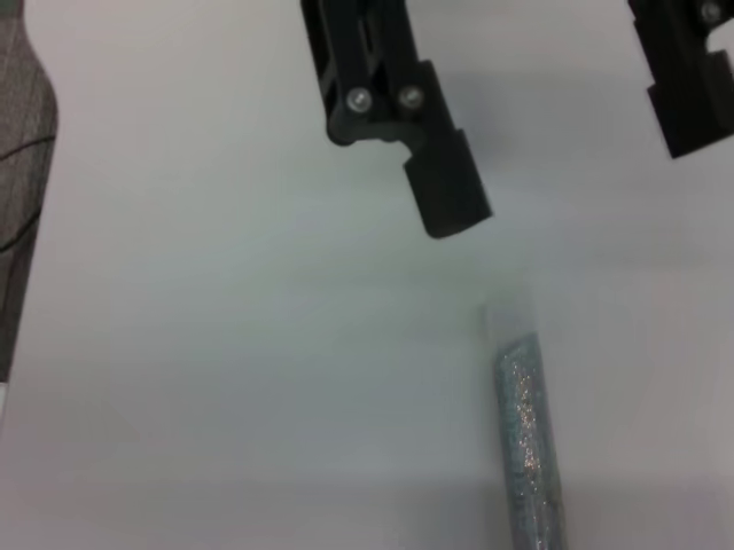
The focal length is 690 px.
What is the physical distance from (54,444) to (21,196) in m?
0.99

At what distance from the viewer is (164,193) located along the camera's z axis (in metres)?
0.25

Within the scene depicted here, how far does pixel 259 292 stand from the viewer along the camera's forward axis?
0.760ft

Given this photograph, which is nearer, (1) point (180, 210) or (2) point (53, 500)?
(2) point (53, 500)

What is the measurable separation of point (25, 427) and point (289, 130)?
0.435 ft

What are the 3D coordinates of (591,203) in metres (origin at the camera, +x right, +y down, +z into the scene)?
(0.073, -0.025, 0.237)

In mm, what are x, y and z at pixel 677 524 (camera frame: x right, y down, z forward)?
(85, 70, 198)

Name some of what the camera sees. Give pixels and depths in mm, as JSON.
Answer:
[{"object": "stick", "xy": [526, 460], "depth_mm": 205}]

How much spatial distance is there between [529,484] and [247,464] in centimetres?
8.4

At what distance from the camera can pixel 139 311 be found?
23.2cm

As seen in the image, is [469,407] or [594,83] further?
[594,83]

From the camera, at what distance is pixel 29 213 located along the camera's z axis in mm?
1076

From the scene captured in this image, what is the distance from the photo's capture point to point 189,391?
0.726ft

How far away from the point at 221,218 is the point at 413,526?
0.12m

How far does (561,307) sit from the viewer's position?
22.3 centimetres

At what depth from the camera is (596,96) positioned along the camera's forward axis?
252mm

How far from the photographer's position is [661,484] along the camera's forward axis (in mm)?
202
